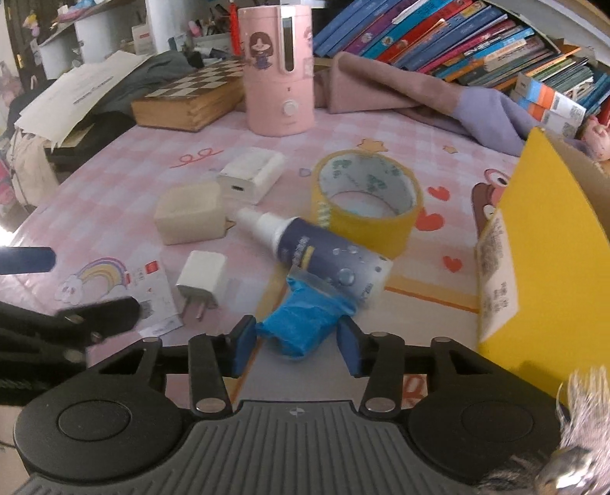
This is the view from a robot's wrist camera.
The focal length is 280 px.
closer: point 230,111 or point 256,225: Point 256,225
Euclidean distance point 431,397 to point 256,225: 16.6 centimetres
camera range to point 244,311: 18.1 centimetres
